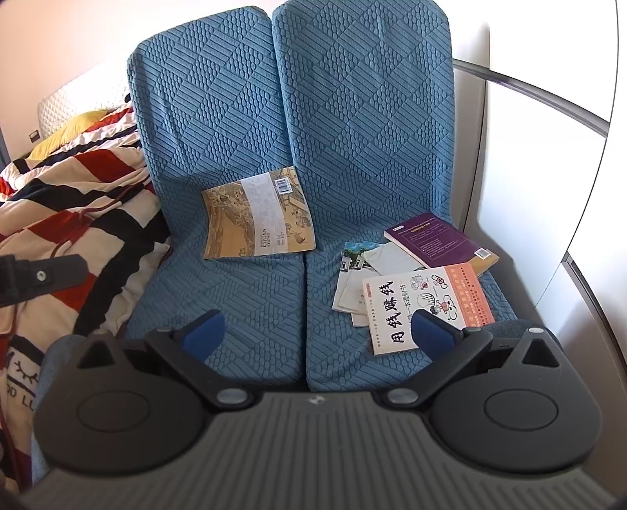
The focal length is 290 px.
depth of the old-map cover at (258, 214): 63.2 centimeters
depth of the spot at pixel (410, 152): 57.4 centimeters
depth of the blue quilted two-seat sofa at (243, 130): 55.7 centimeters
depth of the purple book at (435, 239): 58.2 centimeters
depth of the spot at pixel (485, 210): 64.0 centimeters
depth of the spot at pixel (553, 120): 33.5 centimeters
